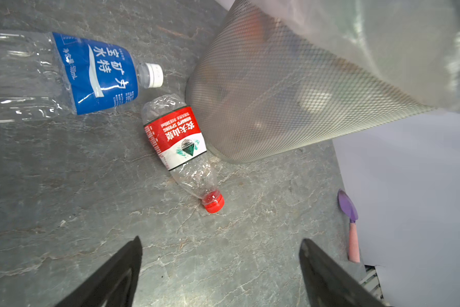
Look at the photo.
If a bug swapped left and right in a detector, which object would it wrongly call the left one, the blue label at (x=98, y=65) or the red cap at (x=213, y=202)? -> the red cap
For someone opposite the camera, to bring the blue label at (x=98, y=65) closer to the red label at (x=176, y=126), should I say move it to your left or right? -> left
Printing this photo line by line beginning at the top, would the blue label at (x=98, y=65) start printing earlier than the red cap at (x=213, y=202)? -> yes
